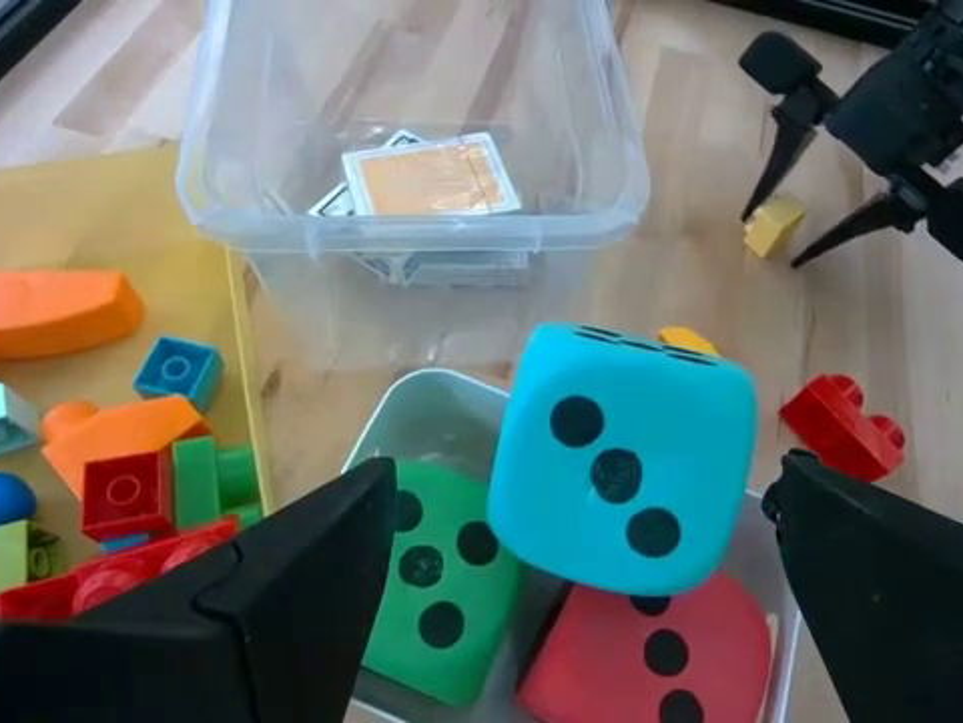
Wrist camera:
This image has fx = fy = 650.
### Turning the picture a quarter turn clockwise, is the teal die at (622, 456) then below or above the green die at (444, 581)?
Below.

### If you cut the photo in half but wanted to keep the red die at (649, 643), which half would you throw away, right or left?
Left.

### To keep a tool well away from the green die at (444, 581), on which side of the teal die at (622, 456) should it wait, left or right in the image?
Right.

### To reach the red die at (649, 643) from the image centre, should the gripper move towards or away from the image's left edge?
Away from.

